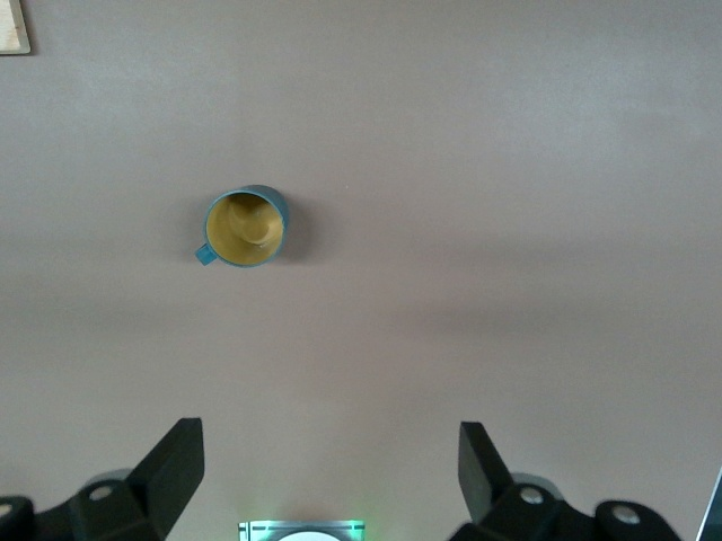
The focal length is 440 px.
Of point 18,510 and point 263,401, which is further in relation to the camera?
point 263,401

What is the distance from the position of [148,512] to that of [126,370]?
545 millimetres

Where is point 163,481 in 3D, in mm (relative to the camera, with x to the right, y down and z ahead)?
(-56, 58, 120)

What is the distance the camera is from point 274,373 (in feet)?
1.970

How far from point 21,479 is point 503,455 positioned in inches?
27.75

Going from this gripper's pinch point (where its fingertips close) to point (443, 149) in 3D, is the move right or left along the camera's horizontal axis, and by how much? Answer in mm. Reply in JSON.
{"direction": "right", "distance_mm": 108}

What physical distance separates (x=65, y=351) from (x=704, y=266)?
2.858 feet

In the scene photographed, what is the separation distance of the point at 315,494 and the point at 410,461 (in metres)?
0.153

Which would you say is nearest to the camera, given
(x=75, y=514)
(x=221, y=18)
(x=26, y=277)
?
(x=75, y=514)

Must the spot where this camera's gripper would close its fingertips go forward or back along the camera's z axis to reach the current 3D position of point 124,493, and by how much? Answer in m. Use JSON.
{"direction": "back", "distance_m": 0.055}

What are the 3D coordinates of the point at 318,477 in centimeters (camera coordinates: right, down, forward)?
(-6.8, 30.8, 65.3)

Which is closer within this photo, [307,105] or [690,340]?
[307,105]

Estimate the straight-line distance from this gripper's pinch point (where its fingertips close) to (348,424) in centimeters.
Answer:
49.3

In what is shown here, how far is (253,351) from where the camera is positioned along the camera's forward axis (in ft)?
1.934

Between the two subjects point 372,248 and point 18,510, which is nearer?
point 18,510

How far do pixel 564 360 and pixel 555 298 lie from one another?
3.87 inches

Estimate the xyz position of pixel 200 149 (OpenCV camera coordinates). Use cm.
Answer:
(-19.3, -14.6, 51.4)

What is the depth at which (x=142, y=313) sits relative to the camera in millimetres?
565

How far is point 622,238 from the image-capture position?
0.577 meters

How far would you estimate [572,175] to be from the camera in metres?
0.550

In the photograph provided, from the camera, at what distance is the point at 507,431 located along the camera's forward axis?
0.650 m

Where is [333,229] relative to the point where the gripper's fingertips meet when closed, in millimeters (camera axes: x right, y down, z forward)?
(-28, -114, 387)

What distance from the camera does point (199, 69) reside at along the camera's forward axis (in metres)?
0.490

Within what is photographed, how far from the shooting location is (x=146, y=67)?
0.486 metres

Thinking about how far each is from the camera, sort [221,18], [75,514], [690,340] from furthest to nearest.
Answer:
[690,340]
[221,18]
[75,514]

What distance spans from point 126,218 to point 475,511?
0.535 metres

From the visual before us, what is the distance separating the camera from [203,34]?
48.1 cm
